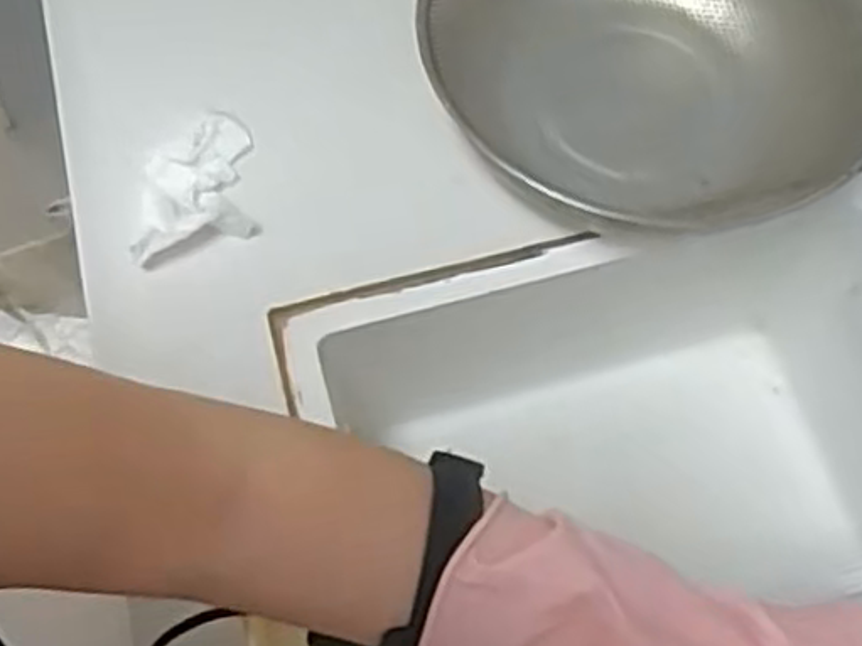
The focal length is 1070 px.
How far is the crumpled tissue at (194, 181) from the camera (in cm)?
67.0
